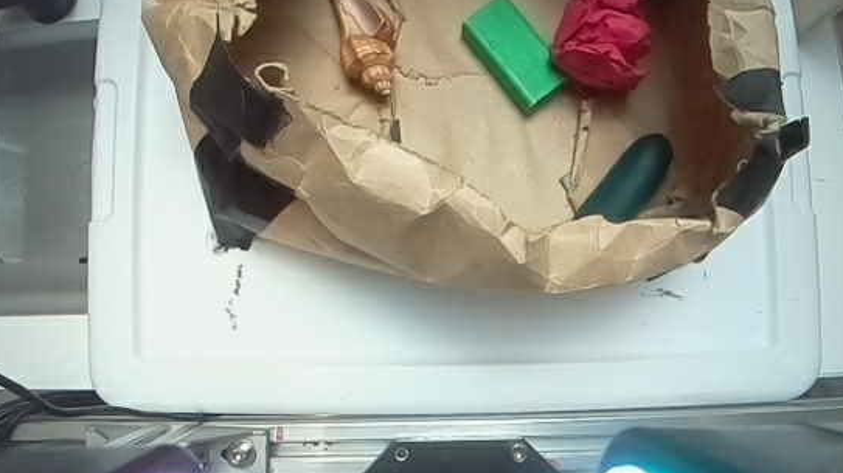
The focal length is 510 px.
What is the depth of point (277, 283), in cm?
28.2
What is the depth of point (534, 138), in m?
0.285
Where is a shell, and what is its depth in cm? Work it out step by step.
Pixel: (365, 41)
Endpoints: (339, 35), (392, 24)
Apparent size = sqrt((392 - 339)**2 + (35 - 24)**2) = 54 px
Actual size ~ 3.0 cm
Depth = focal length * actual size / apparent size = 510 * 3.0 / 54 = 28.3 cm
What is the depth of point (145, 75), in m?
0.287
